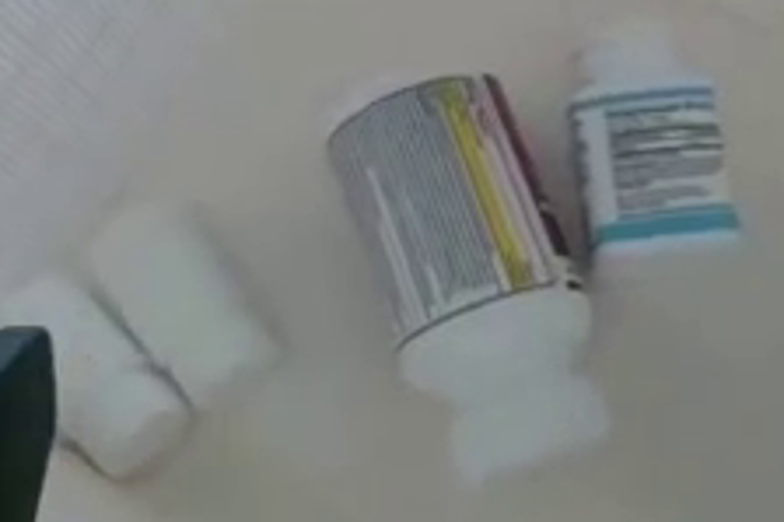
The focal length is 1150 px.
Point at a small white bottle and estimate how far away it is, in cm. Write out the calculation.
Position in the image: (645, 110)
Edge pixels: (574, 149), (720, 127)
Apparent size = √((720 - 574)² + (149 - 127)²) = 148 px
Real size ≈ 5.1 cm
Depth = focal length · real size / apparent size = 1150 · 5.1 / 148 = 39.6 cm
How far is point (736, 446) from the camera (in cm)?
38.1
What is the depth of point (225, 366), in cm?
41.6
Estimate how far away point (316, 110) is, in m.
0.441
